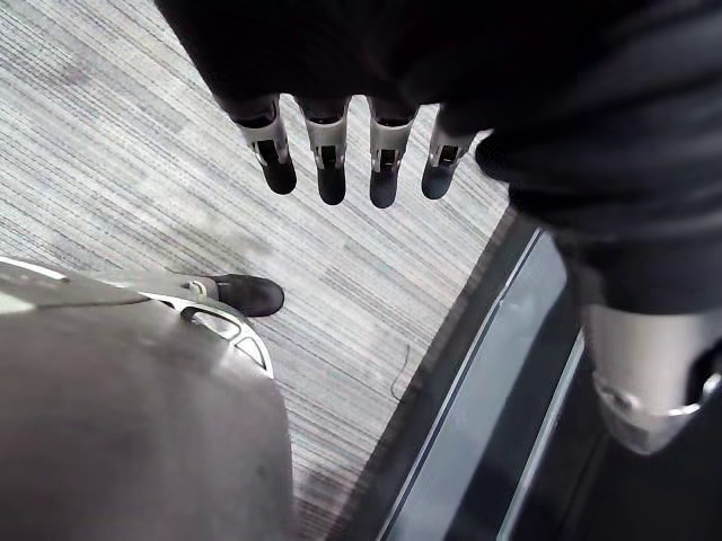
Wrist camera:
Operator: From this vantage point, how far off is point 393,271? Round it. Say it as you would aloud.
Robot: Sixty-seven centimetres
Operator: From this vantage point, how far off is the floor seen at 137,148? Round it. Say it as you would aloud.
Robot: Fifty-two centimetres
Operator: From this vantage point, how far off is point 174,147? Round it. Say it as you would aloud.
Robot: Fifty-three centimetres
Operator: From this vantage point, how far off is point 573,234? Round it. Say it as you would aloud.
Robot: Seven centimetres
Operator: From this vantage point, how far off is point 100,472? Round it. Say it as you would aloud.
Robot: Eight centimetres
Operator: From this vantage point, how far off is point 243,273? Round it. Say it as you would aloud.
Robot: Fifty-six centimetres
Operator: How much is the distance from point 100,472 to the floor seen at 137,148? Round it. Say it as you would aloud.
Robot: Fifty-eight centimetres
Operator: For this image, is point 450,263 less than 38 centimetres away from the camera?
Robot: Nope
